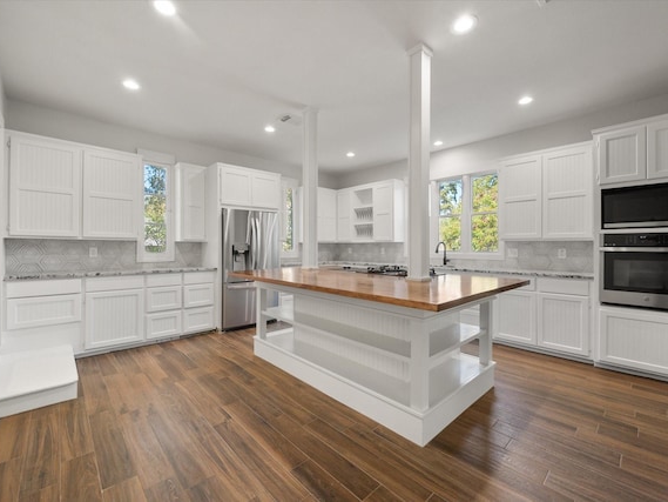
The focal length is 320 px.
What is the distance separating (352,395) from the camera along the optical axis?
234 cm

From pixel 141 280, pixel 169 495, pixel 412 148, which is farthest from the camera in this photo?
pixel 141 280

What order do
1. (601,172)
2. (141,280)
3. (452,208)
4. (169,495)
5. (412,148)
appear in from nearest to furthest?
(169,495)
(412,148)
(601,172)
(141,280)
(452,208)

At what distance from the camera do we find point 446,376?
2435 mm

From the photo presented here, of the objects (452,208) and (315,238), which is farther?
(452,208)

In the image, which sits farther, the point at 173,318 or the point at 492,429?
the point at 173,318

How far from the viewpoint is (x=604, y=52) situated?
8.18 feet

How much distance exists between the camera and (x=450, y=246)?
16.5ft

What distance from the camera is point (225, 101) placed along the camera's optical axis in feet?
11.3

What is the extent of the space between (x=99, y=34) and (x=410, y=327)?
10.2 ft

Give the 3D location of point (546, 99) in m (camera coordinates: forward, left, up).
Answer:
(3.31, -2.23, 1.59)

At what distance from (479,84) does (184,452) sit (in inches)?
148

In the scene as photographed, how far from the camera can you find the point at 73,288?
346cm

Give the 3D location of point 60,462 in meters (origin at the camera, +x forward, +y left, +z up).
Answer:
(1.81, 1.52, -1.18)

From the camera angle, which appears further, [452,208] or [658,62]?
[452,208]

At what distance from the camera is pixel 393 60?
268cm

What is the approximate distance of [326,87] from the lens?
315 centimetres

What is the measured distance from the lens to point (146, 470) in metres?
1.73

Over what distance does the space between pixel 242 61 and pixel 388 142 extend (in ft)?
8.72

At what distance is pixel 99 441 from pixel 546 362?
3898 millimetres

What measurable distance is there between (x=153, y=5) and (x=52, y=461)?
9.23ft

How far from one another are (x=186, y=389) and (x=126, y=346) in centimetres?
162

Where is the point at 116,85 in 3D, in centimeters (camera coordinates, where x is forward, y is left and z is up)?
(311, 209, 159)
